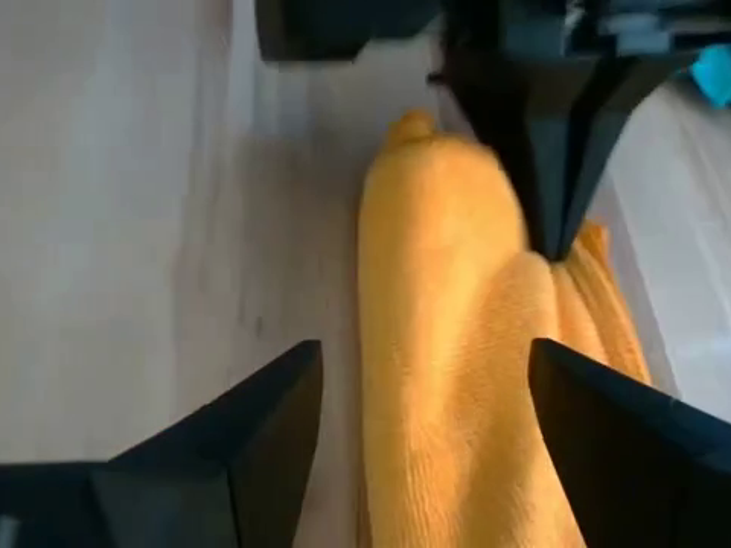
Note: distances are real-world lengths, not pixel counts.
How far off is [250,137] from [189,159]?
2.3 centimetres

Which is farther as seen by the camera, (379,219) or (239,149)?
(239,149)

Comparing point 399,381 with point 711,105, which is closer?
point 399,381

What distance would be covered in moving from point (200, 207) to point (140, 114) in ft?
0.131

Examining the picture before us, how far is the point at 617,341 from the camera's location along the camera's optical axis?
0.176m

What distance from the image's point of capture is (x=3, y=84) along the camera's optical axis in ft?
0.512

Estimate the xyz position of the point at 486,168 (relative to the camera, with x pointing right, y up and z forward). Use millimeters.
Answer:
(39, 34, 159)

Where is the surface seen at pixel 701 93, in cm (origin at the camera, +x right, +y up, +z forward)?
(20.1, 10.8, 28.5)

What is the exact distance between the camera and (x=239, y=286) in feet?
0.496

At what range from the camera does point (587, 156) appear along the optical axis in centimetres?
16.3

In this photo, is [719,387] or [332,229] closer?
[332,229]

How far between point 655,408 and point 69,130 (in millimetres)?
172

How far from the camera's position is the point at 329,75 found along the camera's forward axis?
20.0cm

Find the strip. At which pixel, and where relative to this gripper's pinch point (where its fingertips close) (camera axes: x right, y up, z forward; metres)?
(421, 358), offset (0.000, -0.004, 0.022)

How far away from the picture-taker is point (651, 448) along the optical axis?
6.4cm

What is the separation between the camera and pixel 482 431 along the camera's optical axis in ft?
0.429

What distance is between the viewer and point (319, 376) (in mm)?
98

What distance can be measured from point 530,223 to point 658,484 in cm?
11.6
